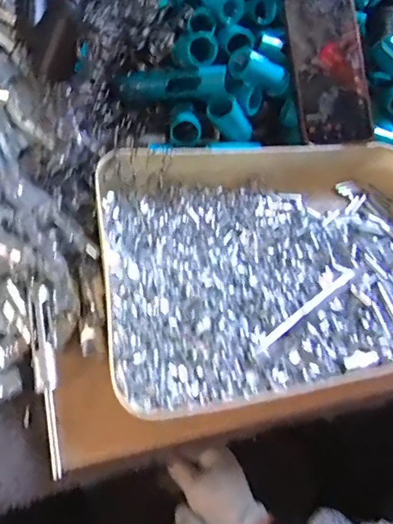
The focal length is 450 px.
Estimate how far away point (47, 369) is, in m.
0.335
